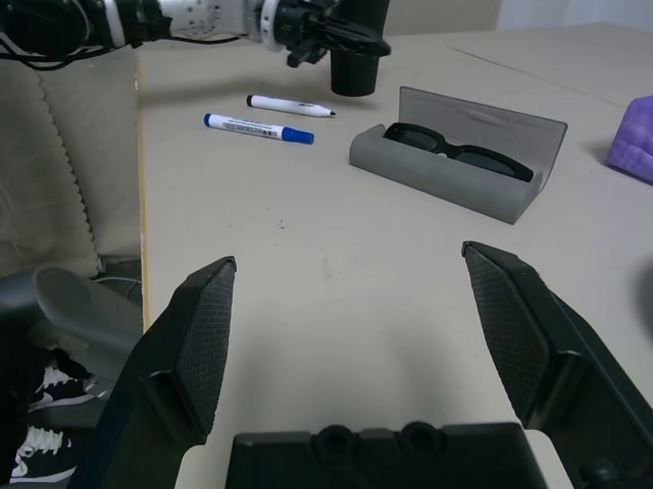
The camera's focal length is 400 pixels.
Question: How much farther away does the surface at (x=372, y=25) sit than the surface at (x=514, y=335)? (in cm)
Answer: 38.8 cm.

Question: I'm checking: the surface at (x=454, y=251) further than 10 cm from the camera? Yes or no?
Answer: Yes.

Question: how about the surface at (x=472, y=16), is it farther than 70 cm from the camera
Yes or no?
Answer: Yes.

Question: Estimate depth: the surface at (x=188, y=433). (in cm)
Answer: 8.9 cm.

